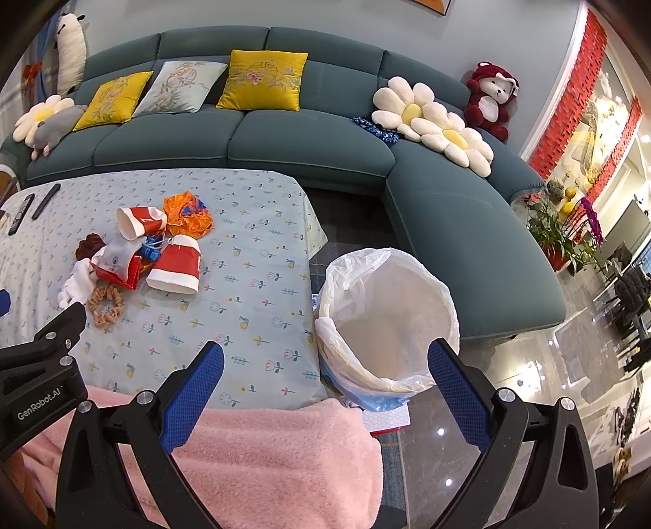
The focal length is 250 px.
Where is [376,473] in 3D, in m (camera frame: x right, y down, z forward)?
(0.053, 0.214, 0.205)

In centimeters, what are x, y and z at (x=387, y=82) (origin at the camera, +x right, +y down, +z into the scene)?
(36.6, -115.6, 117.1)

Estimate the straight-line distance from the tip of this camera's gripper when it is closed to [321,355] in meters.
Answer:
0.240

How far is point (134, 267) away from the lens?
0.312 m

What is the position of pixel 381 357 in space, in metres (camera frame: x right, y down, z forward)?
(0.121, 0.186, 0.531)

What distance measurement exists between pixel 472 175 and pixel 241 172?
1118 mm

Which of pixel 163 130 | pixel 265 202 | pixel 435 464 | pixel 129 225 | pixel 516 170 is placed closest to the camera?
pixel 129 225

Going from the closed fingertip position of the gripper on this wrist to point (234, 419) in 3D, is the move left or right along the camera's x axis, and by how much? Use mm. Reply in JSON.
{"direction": "left", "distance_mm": 103}

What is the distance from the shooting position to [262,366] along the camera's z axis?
312mm

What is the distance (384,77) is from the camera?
1.190 m

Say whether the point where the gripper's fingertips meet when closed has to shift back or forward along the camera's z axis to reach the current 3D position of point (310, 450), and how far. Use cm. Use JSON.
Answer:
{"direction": "forward", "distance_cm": 6.4}

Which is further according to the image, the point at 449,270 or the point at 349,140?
the point at 349,140

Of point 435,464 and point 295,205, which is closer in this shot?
point 295,205

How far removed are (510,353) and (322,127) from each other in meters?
1.417

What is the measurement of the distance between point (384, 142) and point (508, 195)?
31.35 inches

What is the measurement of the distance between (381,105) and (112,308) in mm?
1519

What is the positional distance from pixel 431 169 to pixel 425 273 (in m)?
0.723

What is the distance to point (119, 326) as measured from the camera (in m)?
0.278

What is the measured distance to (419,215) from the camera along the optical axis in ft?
2.577

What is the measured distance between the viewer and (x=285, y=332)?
13.81 inches

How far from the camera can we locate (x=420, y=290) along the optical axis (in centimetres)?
47.0

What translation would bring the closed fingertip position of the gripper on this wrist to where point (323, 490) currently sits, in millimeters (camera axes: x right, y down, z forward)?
(-4, 149, 28)

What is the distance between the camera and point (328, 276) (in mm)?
381

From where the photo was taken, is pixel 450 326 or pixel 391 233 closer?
pixel 450 326

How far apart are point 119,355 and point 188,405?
1.031ft

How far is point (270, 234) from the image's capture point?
465mm

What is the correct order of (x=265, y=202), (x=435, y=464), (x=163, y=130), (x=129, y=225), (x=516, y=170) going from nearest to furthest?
(x=129, y=225) < (x=265, y=202) < (x=435, y=464) < (x=163, y=130) < (x=516, y=170)
